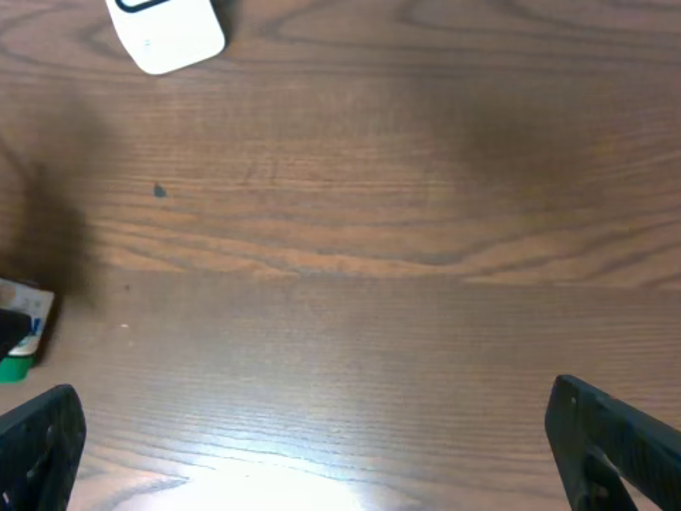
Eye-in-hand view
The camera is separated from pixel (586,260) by 39.5 cm.
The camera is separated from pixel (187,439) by 39.0 cm.
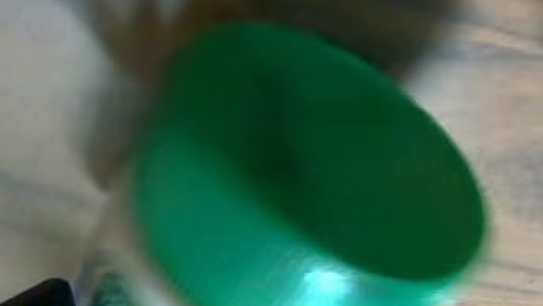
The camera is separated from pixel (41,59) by 12.4 cm.
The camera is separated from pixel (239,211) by 8.9 cm.
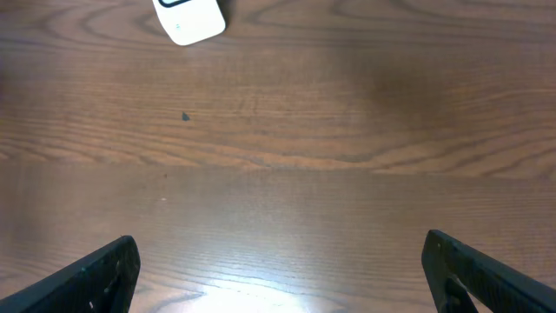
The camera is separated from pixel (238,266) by 39.2 cm.
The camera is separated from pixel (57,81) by 48.6 cm.
